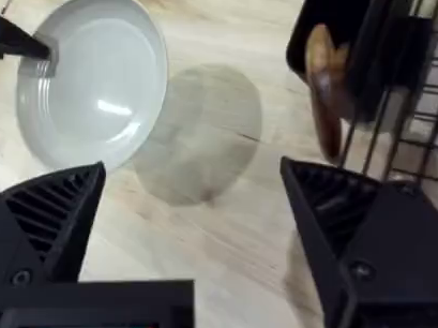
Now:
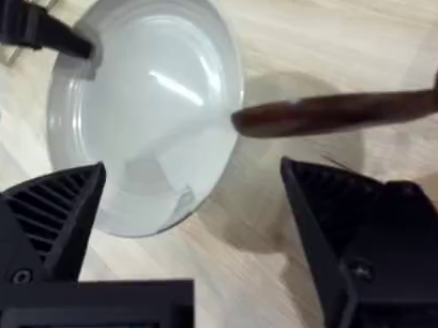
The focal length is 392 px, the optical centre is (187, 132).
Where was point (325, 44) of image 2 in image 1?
[233, 50]
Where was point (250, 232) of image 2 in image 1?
[187, 201]
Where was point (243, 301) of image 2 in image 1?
[186, 257]
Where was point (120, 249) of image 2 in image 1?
hidden
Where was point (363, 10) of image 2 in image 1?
[259, 22]
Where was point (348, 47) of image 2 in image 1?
[250, 50]
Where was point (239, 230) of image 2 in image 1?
[179, 202]
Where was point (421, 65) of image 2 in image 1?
hidden
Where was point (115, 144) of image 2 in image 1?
[70, 129]
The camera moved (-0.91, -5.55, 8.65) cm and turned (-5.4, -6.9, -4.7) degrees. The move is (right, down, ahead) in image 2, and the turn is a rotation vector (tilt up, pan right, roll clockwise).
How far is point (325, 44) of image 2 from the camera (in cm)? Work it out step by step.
In image 1: (233, 50)
Lens distortion: small
Corrected for the turn = (233, 50) rotated by (5.4, 6.9, 4.7) degrees = (292, 14)
Parallax in x = 292 - 325 = -33 px
Pixels from centre = 292 - 187 = 105 px
Depth = (focal length · move right - pixels from centre · move ahead) / parallax = (392 · (-0.91) - 105 · 8.65) / (-33) = (-356.72 - 908.25) / (-33) = -1264.97 / (-33) = 38.3 cm
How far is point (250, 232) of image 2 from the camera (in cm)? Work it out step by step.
In image 1: (187, 201)
Lens distortion: small
Corrected for the turn = (187, 201) rotated by (5.4, 6.9, 4.7) degrees = (230, 165)
Parallax in y = 165 - 232 = -67 px
Pixels from centre = 165 - 132 = 33 px
Depth = (focal length · move down - pixels from centre · move ahead) / parallax = (392 · (-5.55) - 33 · 8.65) / (-67) = (-2175.6 - 285.45) / (-67) = -2461.05 / (-67) = 36.7 cm
